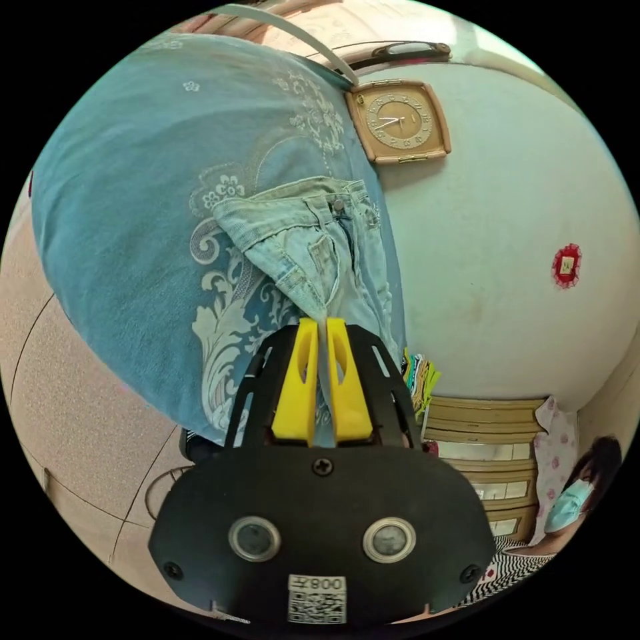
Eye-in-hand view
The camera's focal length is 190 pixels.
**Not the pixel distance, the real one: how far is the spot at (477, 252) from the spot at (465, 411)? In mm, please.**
2450 millimetres

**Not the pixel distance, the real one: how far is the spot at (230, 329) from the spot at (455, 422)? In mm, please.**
3288 millimetres

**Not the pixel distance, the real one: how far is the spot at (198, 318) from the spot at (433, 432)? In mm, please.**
3208 millimetres

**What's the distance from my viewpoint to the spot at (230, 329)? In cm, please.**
29.1 centimetres

